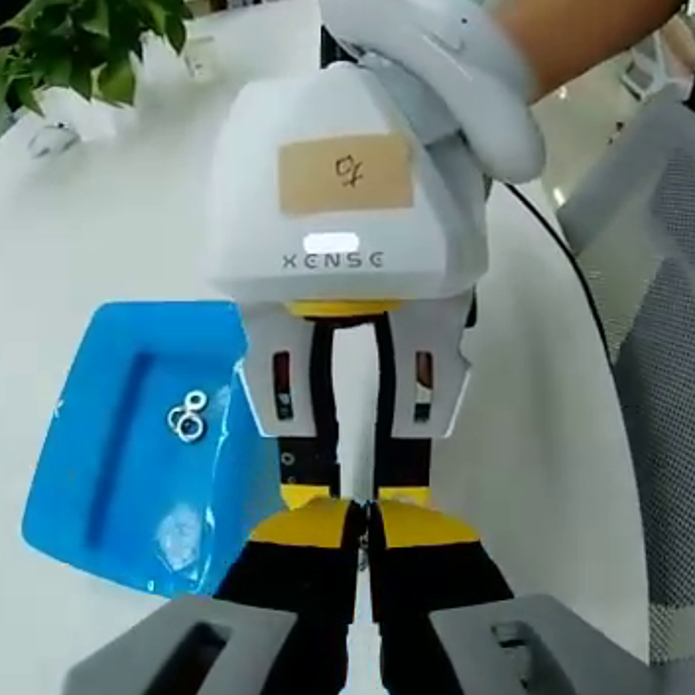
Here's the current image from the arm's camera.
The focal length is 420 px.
Dragging the potted green plant to the right in the image: away from the centre or toward the centre?
toward the centre

If this photo were cropped to just its left half, would most of the blue container at <152, 512> survive the crop?
yes

